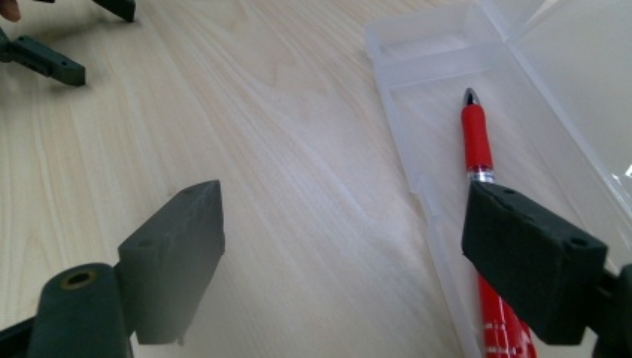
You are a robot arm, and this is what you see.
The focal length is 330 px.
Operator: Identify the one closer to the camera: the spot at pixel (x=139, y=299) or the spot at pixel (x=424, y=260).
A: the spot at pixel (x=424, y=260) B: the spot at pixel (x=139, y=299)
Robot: B
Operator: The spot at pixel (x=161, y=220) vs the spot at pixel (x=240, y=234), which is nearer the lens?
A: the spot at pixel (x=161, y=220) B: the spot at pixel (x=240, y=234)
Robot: A
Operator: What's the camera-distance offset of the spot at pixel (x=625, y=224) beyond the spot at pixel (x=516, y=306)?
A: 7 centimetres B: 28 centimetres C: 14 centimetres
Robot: A
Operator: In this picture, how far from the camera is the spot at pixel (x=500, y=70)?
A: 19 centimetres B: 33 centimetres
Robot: A
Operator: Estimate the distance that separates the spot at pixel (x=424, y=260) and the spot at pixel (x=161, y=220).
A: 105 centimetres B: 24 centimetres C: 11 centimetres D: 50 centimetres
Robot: C
